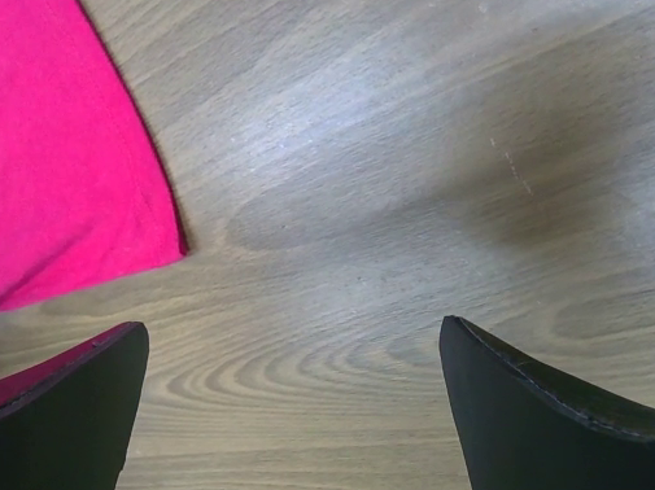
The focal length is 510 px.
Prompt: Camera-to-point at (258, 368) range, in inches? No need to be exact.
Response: approximately 10 inches

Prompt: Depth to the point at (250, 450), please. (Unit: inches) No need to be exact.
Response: approximately 11 inches

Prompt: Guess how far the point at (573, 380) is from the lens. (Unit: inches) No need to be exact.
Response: approximately 4 inches

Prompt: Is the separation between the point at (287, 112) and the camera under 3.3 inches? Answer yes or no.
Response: no

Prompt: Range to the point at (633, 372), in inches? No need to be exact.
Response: approximately 7 inches

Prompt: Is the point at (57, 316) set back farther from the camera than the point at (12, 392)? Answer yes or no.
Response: yes

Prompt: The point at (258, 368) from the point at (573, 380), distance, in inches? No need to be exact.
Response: approximately 7 inches

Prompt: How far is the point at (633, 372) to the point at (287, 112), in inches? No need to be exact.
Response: approximately 6 inches

